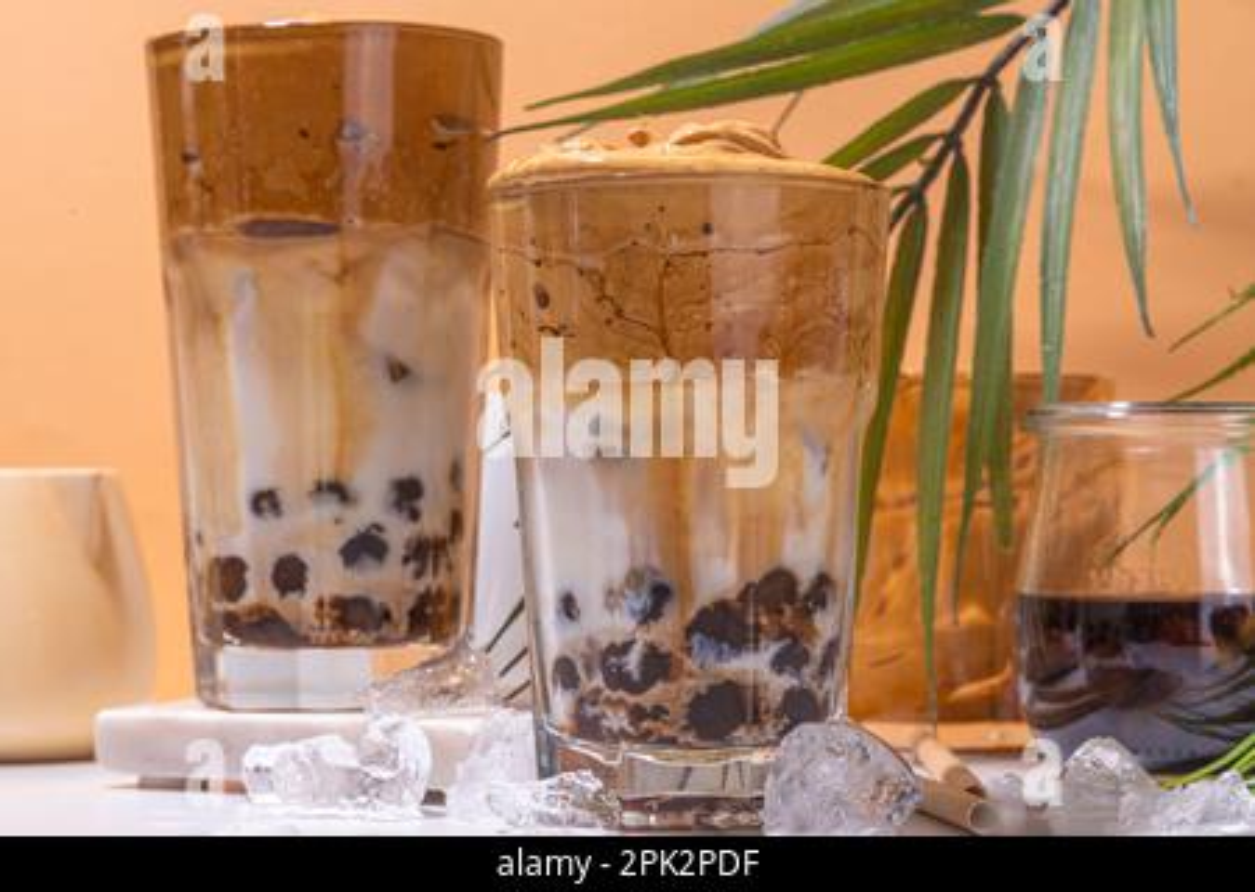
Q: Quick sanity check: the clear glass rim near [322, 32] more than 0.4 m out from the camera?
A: Yes.
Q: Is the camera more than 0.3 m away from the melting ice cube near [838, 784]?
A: Yes.
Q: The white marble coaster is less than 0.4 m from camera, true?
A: No.
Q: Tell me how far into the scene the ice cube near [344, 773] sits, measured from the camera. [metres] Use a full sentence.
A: In camera coordinates, the ice cube near [344, 773] has a depth of 0.77 m.
